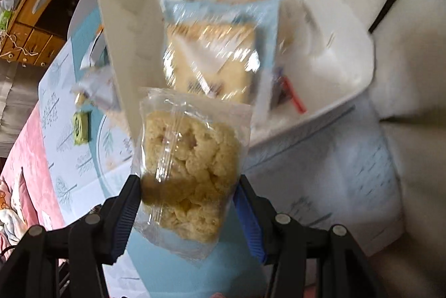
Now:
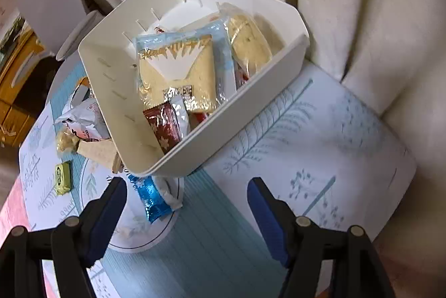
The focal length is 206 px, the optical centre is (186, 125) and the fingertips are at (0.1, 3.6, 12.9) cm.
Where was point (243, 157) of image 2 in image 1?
[257, 165]
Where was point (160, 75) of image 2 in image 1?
[187, 62]
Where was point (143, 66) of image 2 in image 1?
[171, 39]
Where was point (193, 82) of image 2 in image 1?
[224, 78]
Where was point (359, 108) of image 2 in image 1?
[384, 159]
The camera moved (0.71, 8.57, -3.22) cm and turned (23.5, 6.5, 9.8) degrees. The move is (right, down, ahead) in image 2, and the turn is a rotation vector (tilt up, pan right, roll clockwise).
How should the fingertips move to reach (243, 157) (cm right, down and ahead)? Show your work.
In image 1: (257, 165)
Lens distortion: small
Corrected for the turn = (257, 165) rotated by (-23.5, -6.5, -9.8) degrees = (256, 249)
Disparity in y = 249 − 157 = 92 px
Pixels from centre = 249 − 125 = 124 px
Depth = (focal length × move down − pixels from centre × move ahead) / disparity = (206 × 8.57 − 124 × (-3.22)) / 92 = (1765.42 − (-399.28)) / 92 = 2164.7 / 92 = 23.5 cm
Right of the camera ≈ 6.7 cm
Down from the camera ≈ 3.8 cm
From the fingertips = (right, down, depth) − fingertips = (6.7, 3.8, 23.5) − (0.1, 3.6, 12.9) = (6.6, 0.2, 10.6) cm
Between the fingers? no
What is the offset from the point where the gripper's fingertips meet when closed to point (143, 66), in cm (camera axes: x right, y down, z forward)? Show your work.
In image 1: (171, 39)
Lens distortion: small
Corrected for the turn = (171, 39) rotated by (-23.5, -6.5, -9.8) degrees = (142, 133)
Disparity in y = 133 − 66 = 67 px
Pixels from centre = 133 − 125 = 8 px
Depth = (focal length × move down − pixels from centre × move ahead) / disparity = (206 × 8.57 − 8 × (-3.22)) / 67 = (1765.42 − (-25.76)) / 67 = 1791.18 / 67 = 26.7 cm
Right of the camera ≈ -6.0 cm
Down from the camera ≈ -7.9 cm
From the fingertips = (right, down, depth) − fingertips = (-6.0, -7.9, 26.7) − (0.1, 3.6, 12.9) = (-6.1, -11.5, 13.8) cm
Between the fingers? no
